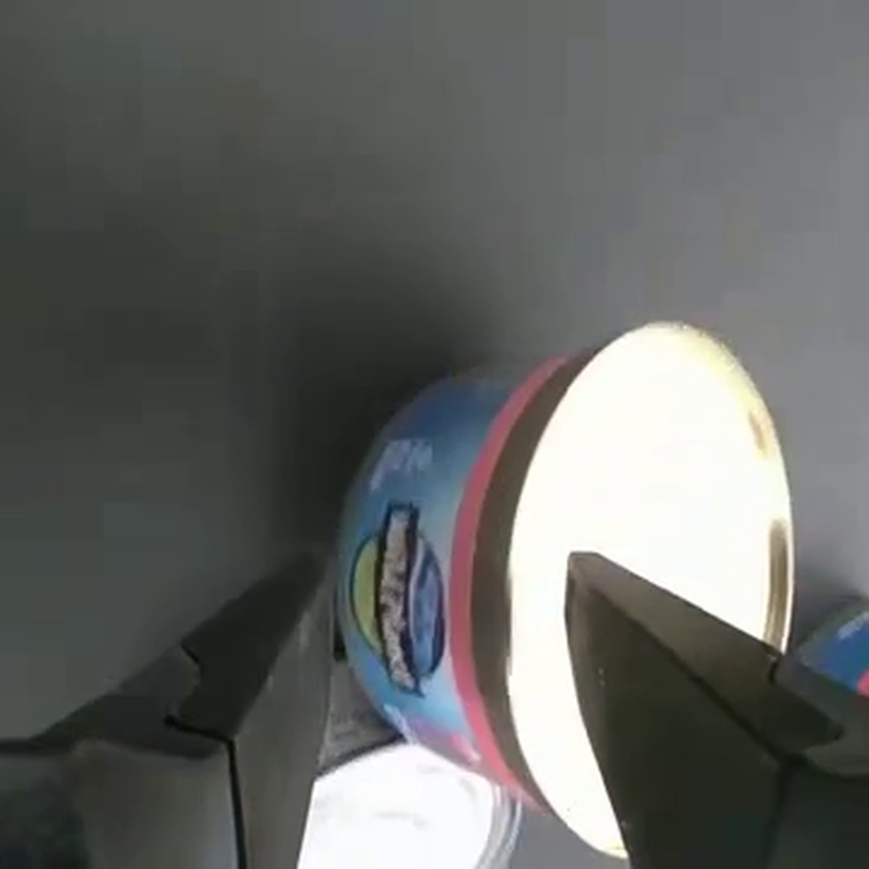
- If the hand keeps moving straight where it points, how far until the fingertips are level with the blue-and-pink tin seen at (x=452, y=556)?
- 0.8cm
